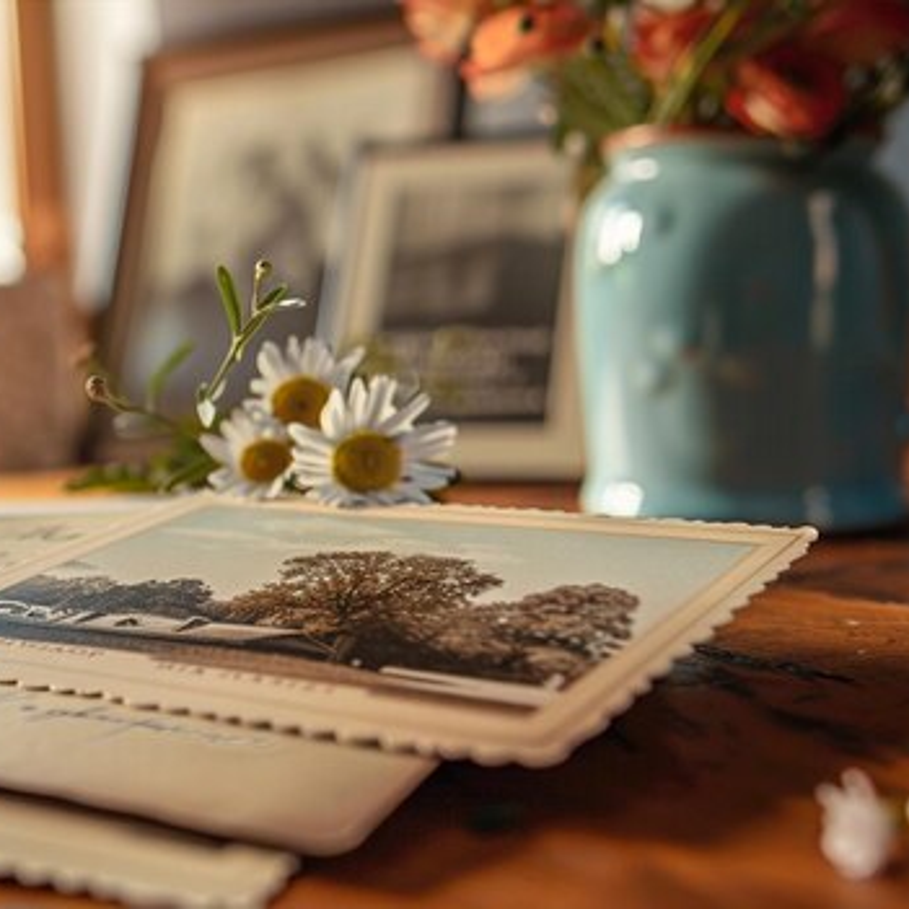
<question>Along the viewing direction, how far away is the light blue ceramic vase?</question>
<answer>75.9 centimeters</answer>
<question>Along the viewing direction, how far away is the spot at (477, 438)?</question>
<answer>98.2 centimeters</answer>
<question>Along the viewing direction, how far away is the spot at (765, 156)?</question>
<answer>76.3 centimeters</answer>
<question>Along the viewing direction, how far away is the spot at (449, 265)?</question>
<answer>103.6 centimeters</answer>
